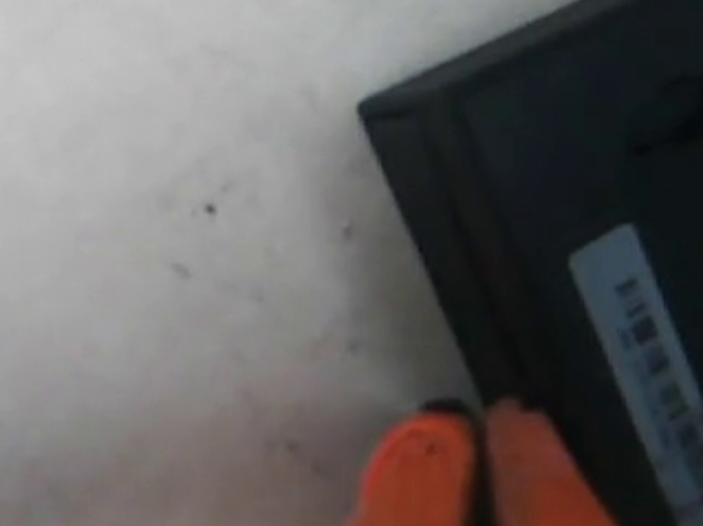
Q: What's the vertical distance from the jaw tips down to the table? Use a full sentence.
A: The tool tip's height over the table is 0.8 inches.
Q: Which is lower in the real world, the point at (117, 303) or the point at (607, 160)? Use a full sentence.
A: The one that's lower is the point at (117, 303).
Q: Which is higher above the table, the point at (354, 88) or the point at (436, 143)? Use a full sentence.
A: The one that's higher is the point at (436, 143).
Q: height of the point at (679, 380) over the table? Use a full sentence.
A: Measured up from the table, the point at (679, 380) is at 1.1 inches.
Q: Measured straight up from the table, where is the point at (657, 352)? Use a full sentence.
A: Measured up from the table, the point at (657, 352) is at 1.1 inches.
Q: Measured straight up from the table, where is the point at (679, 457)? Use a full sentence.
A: Relative to the table, the height of the point at (679, 457) is 1.1 inches.
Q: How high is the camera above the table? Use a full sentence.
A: The lens's height over the table is 4.9 inches.
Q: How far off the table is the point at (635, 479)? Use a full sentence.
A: Measured up from the table, the point at (635, 479) is at 1.1 inches.
